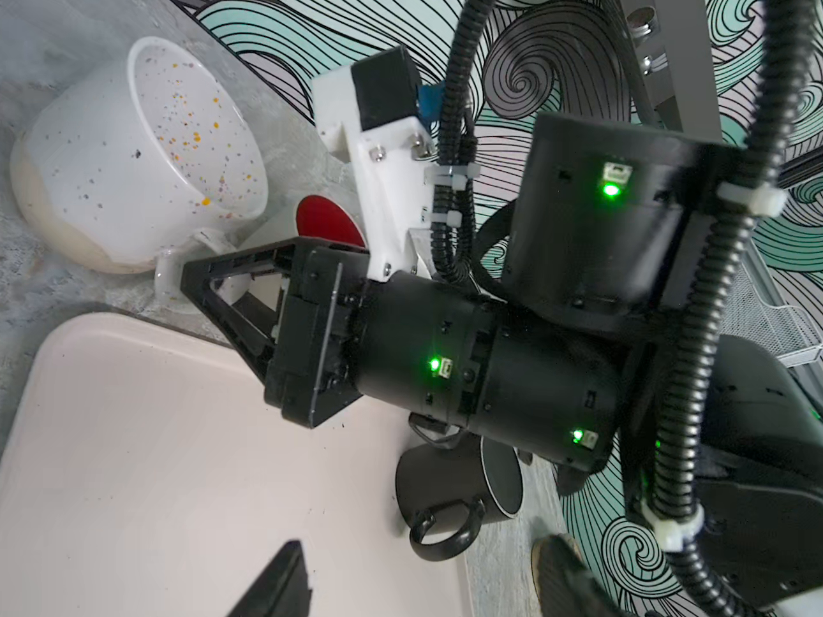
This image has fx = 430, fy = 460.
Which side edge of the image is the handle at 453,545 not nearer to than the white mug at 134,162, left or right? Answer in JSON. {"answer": "left"}
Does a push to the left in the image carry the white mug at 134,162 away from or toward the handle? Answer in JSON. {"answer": "away from"}
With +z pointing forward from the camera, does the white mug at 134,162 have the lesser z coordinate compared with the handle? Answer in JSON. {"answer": "yes"}
